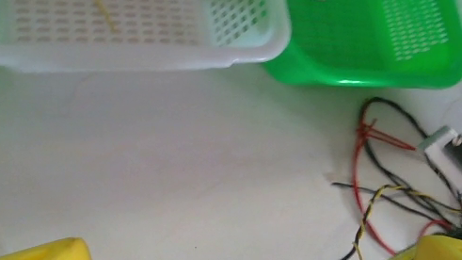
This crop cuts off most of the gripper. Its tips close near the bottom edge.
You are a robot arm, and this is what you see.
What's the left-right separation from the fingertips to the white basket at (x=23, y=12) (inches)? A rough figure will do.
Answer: 8 in to the left.
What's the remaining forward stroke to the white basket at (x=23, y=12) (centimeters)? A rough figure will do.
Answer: 27 cm.
